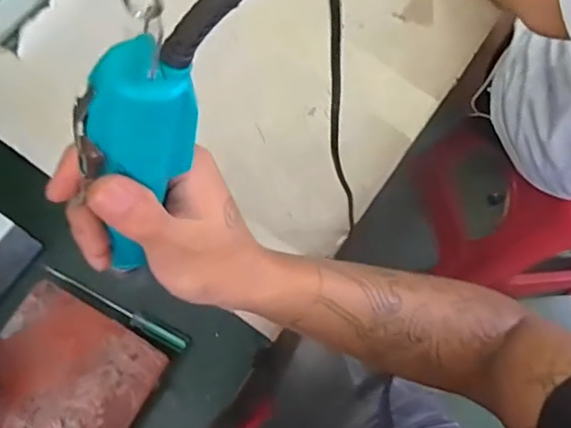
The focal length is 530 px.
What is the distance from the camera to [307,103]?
1.802 feet

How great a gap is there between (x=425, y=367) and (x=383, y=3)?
405 millimetres

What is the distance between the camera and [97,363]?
0.419 meters

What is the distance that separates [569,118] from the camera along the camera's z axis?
0.712 meters

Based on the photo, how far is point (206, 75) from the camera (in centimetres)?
52.7

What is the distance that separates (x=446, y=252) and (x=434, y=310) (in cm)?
73.8

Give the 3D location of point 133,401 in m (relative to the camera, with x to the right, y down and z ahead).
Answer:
(-0.122, 0.150, 0.416)

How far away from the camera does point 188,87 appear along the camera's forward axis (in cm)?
20.5

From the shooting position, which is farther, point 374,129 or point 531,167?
point 531,167

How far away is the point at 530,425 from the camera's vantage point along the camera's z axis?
0.334 metres

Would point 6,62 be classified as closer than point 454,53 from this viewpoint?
Yes

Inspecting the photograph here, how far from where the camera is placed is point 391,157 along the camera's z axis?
0.545 metres

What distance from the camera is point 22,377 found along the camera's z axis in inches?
16.24

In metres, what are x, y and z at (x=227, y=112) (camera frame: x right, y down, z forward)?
(-0.059, -0.103, 0.532)

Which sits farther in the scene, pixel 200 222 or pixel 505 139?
pixel 505 139

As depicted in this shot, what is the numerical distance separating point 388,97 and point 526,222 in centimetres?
54.0

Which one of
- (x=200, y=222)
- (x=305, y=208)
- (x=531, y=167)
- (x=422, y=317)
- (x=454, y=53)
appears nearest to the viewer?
(x=200, y=222)

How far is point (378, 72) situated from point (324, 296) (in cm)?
30.3

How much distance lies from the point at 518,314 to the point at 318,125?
0.261 meters

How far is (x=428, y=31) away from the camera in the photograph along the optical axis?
1.925 feet

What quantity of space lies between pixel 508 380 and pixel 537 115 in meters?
0.491

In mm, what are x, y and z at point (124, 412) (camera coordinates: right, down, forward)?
(-128, 158, 412)

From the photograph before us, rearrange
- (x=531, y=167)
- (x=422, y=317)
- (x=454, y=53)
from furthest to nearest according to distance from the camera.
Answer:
(x=531, y=167)
(x=454, y=53)
(x=422, y=317)
